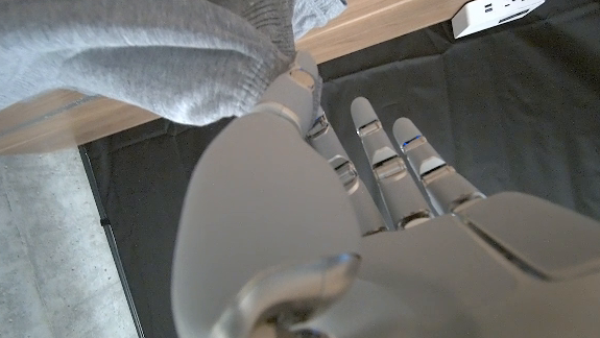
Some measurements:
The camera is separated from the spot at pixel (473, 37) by 545 millimeters.
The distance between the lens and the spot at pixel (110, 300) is 891 millimeters.
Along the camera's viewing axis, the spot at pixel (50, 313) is 748 millimeters out.
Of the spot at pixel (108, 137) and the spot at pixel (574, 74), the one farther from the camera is the spot at pixel (108, 137).
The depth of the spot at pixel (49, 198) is 802 millimeters.
